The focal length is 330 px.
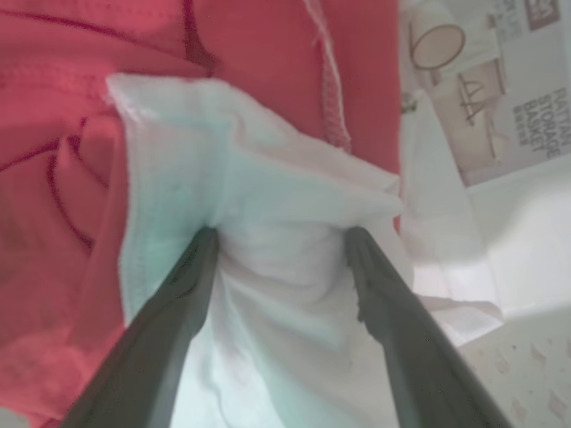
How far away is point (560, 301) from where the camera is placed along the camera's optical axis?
129 millimetres

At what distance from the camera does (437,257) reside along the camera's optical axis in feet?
0.42

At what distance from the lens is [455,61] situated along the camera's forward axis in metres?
0.09

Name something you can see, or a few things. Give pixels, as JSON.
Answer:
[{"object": "red clothes", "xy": [20, 99]}]

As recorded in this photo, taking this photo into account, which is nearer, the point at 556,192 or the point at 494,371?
the point at 556,192

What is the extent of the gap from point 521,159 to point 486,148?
1.2cm

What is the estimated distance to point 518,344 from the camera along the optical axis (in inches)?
5.32

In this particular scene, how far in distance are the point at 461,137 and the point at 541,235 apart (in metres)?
0.05

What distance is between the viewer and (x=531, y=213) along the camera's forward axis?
0.11 m

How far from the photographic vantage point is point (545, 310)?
0.434ft

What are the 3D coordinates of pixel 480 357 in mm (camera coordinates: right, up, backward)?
(85, -63, -143)

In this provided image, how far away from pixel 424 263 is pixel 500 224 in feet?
0.10

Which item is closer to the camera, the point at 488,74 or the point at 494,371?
the point at 488,74

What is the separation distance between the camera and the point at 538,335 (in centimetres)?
13.2

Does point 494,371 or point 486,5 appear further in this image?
point 494,371

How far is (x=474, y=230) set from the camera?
119 mm

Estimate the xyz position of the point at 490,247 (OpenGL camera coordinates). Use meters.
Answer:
(0.077, -0.013, -0.122)
